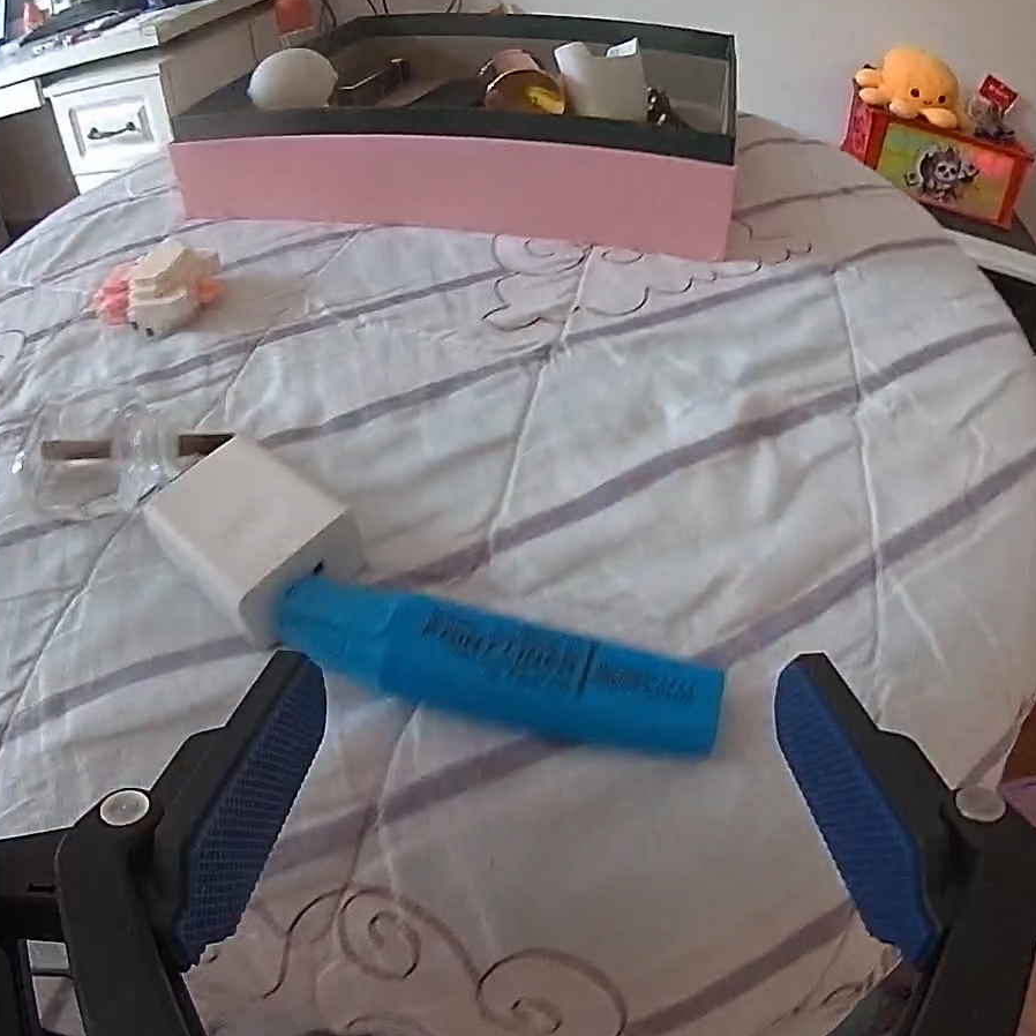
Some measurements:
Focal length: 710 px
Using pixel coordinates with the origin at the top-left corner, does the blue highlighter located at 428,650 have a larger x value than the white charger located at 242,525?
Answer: yes
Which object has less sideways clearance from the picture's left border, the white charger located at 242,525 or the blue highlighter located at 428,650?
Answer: the white charger
